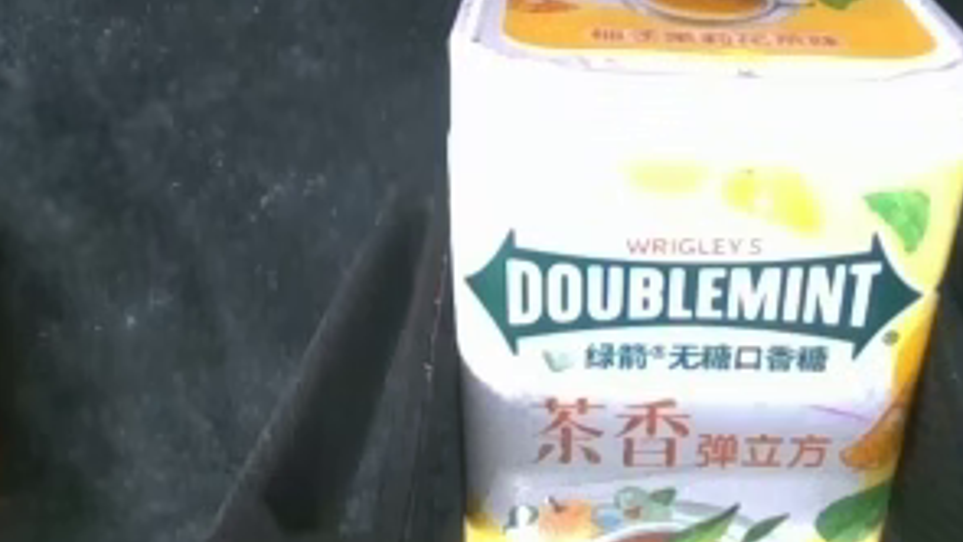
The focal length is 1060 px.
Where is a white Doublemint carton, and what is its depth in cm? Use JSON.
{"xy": [716, 86], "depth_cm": 8.1}
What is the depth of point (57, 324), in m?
0.14
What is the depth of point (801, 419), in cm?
9.5
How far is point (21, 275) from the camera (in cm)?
13.4
